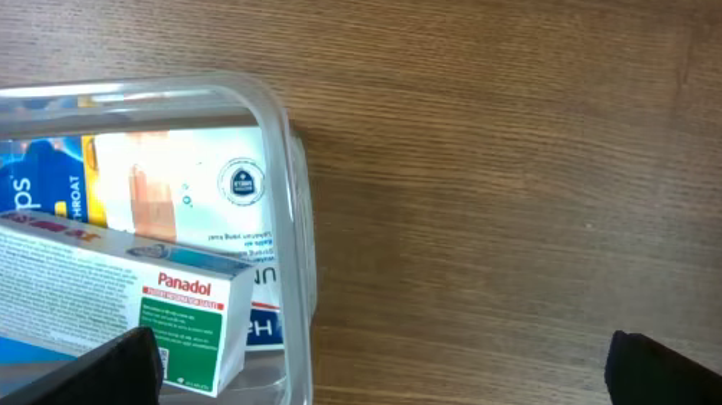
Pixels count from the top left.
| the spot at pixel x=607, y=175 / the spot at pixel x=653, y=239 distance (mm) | 45 |
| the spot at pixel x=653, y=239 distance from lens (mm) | 250 |
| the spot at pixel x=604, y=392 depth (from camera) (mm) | 262 |
